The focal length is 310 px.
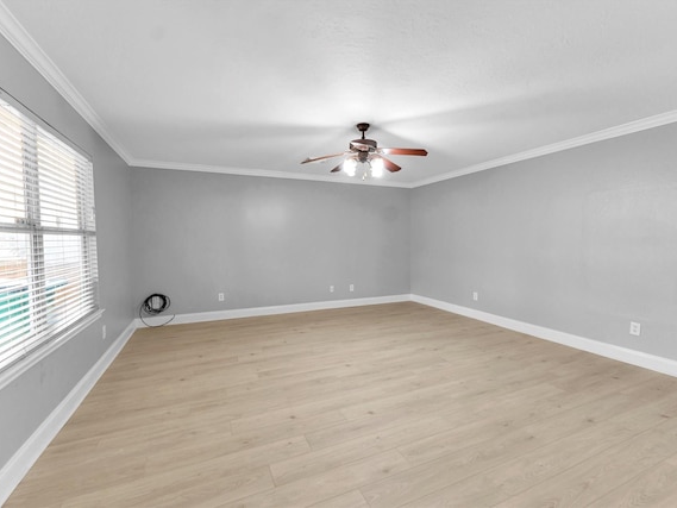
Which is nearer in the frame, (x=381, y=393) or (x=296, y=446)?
(x=296, y=446)

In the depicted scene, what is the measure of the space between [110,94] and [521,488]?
3.67 m

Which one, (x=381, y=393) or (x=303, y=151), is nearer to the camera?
(x=381, y=393)

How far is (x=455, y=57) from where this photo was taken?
6.24ft

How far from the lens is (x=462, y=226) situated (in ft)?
16.4

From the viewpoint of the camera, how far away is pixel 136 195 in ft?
14.4

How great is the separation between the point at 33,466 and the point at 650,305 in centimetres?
488

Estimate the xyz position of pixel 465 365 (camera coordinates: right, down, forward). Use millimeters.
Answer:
(1262, 1102, 3055)

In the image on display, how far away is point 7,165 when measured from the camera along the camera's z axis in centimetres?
168

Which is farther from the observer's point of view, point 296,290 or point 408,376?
point 296,290

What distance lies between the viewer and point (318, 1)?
4.81 feet

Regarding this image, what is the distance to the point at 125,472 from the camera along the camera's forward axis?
5.49ft

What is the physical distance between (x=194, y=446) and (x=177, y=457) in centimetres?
11

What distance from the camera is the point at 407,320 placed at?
186 inches

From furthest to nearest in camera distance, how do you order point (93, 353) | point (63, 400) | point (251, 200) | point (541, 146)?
point (251, 200)
point (541, 146)
point (93, 353)
point (63, 400)

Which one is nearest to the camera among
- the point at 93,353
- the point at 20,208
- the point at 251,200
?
the point at 20,208

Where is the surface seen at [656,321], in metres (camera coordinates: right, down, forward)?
(3.04, 0.65, 2.92)

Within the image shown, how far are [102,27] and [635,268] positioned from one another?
4631 mm

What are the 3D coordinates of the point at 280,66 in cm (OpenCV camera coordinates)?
(-37, -121, 200)

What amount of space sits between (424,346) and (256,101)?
303 centimetres

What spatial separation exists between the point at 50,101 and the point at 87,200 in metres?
0.89

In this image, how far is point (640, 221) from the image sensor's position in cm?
302

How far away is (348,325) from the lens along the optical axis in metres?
4.49
